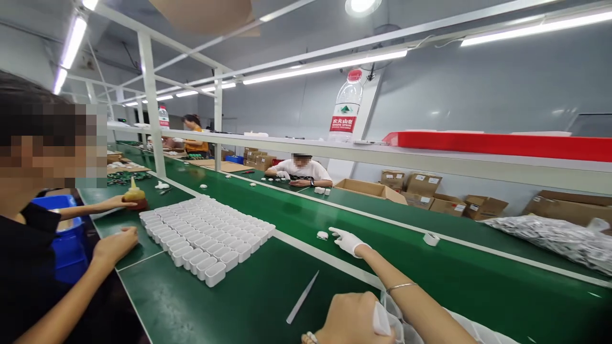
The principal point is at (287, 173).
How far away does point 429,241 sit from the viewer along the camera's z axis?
0.591 meters

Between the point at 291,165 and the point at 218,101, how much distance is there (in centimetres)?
93.4

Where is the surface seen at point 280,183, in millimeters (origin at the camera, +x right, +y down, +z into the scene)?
(-57, 114, 1299)

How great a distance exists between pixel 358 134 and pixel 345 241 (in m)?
3.375

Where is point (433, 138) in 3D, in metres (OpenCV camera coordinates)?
(0.283, -0.090, 0.293)

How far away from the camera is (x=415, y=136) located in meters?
0.303

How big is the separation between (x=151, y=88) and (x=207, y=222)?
1.114 m

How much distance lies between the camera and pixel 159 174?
1224 millimetres

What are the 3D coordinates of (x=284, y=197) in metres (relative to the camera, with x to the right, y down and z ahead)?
(-0.016, 0.203, 0.951)

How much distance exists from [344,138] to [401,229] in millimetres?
600

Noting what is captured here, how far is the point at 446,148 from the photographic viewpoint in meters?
0.300

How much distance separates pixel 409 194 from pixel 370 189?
1916mm

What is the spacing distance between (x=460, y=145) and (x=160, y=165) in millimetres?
1563

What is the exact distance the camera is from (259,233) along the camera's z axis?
510 millimetres

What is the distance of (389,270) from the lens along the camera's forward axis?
1.093 ft

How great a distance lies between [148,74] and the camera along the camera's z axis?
0.885 metres

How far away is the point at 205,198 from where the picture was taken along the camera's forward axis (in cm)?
76.5

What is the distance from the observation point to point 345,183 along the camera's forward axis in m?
1.748
